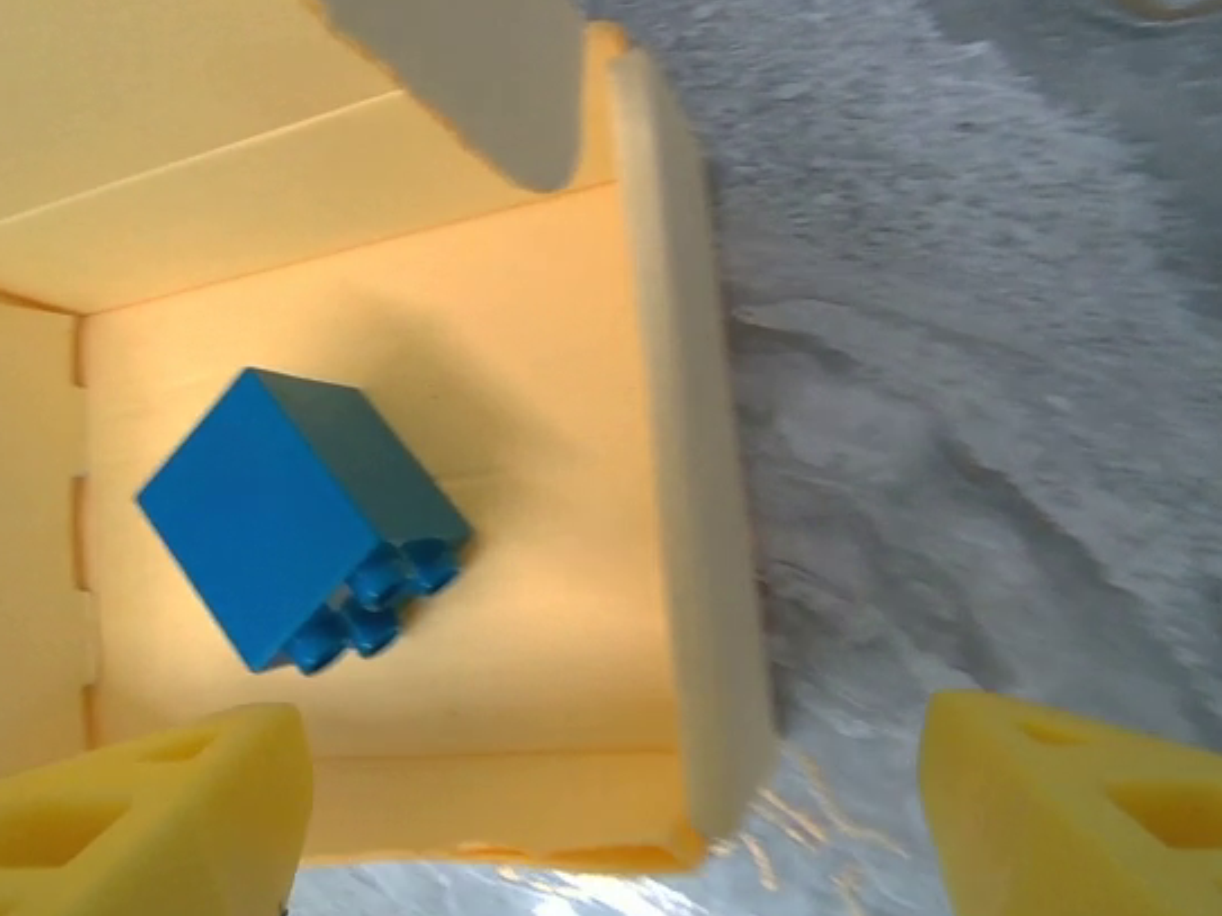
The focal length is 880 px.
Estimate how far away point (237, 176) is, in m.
0.140
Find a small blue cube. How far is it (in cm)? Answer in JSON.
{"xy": [293, 507], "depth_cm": 13.8}
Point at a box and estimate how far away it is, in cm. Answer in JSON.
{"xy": [183, 167], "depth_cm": 13.4}
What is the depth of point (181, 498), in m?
0.145
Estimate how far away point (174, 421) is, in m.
0.187
